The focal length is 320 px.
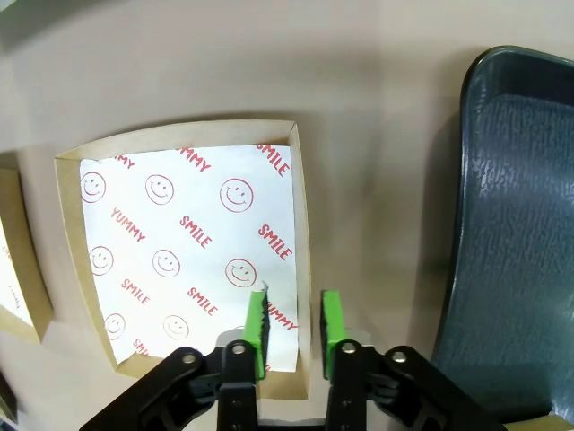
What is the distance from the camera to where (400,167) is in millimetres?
149

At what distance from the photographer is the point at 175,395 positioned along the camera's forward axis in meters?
0.082

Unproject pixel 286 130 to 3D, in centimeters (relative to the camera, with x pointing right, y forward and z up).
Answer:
(-0.1, 14.4, 4.2)

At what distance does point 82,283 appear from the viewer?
0.164 m

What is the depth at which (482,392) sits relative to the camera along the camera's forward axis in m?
0.175

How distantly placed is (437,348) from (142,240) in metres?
0.173

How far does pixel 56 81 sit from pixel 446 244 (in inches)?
10.06

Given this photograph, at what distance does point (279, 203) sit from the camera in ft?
0.524

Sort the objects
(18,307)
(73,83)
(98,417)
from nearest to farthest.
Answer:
(98,417)
(73,83)
(18,307)

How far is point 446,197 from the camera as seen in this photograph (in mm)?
149

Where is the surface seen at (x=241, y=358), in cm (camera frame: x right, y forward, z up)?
(-1.4, 9.4, -4.2)

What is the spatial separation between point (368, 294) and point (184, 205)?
11.0cm

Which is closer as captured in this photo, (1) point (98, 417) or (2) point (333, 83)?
(1) point (98, 417)

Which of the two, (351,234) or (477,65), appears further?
(351,234)

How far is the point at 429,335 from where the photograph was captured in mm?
173

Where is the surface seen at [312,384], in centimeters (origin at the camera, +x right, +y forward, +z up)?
(1.6, 19.5, -10.5)

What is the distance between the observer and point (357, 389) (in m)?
0.079

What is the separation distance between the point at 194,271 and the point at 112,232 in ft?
0.188

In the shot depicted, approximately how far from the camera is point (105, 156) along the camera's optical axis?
0.528 feet

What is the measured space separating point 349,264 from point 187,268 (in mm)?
90

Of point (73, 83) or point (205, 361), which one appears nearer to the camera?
point (205, 361)

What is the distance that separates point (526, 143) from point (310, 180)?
114mm

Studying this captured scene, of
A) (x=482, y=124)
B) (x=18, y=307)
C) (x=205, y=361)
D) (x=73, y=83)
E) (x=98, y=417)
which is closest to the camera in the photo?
(x=98, y=417)
